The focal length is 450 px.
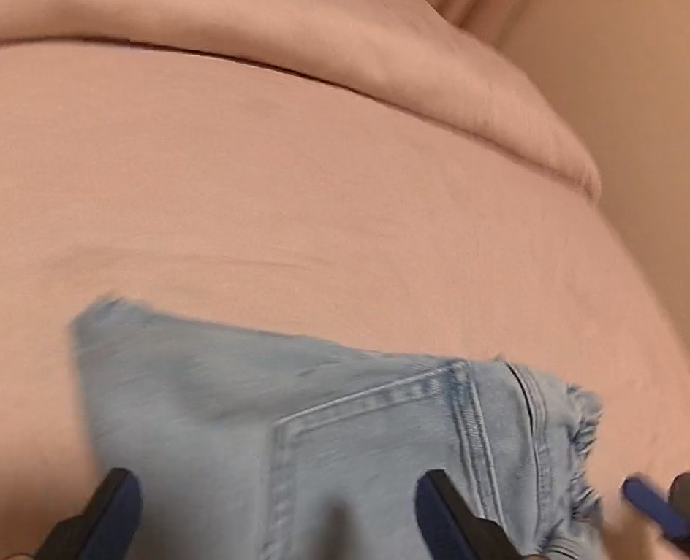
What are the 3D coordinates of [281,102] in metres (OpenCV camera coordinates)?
(-0.049, -0.154, 0.364)

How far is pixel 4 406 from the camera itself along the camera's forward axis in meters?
0.118

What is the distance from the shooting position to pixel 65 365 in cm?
14.1

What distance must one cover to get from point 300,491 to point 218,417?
38mm

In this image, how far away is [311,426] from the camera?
0.153 m

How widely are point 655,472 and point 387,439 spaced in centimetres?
29.7

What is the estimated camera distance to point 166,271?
0.193 meters

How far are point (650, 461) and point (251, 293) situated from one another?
1.136 ft

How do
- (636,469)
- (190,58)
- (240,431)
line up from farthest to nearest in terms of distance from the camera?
(190,58), (636,469), (240,431)

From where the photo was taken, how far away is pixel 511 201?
467mm

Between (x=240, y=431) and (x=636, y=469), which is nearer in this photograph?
(x=240, y=431)

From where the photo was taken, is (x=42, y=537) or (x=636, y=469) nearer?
(x=42, y=537)

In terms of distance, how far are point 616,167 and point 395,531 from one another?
46.44 inches

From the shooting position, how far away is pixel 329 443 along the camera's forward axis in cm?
15.2

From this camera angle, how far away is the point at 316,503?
0.448ft

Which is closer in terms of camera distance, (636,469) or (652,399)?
(636,469)

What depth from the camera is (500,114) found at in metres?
0.505

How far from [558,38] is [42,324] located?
147.7 cm

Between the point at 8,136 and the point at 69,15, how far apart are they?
13.6 centimetres

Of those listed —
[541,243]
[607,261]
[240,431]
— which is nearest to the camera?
[240,431]

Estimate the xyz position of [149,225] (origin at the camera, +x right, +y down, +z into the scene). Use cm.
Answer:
(-9.4, -2.9, 20.6)

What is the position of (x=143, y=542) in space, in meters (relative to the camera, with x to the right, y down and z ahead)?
(-0.062, 0.081, 0.113)

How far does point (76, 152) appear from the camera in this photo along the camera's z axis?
0.219m
